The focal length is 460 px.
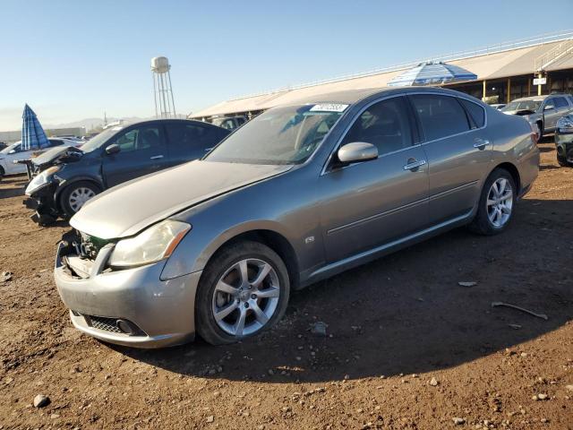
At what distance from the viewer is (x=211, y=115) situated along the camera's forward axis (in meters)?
61.3

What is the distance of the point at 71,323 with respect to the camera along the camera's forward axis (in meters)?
3.79

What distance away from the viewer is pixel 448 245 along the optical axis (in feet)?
16.1

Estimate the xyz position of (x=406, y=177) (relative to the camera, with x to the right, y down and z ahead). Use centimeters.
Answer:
(105, -32, 405)

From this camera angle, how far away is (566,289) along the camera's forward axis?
3.67 meters

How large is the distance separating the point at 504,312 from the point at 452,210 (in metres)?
1.39

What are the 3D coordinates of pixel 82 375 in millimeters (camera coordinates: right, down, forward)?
(-1322, 1043, 3016)

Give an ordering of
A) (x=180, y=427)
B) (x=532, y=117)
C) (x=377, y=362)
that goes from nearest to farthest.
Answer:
(x=180, y=427) < (x=377, y=362) < (x=532, y=117)

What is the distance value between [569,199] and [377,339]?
4.83 meters

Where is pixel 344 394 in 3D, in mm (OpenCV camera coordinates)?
(322, 1002, 2594)

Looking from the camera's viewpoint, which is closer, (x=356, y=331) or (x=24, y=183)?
(x=356, y=331)

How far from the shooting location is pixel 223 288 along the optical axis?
3.08 meters

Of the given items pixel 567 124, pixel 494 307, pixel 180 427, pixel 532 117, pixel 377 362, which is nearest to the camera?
pixel 180 427

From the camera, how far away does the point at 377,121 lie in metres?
4.05

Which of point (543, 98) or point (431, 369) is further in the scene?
point (543, 98)

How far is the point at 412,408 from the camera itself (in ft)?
7.99

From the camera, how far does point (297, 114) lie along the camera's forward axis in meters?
4.25

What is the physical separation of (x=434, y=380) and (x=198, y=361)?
147 cm

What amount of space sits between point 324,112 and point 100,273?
2248 mm

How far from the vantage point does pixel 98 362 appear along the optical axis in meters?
3.17

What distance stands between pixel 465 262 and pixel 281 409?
264 cm

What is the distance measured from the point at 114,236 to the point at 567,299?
3319 mm

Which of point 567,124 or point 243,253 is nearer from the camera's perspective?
point 243,253
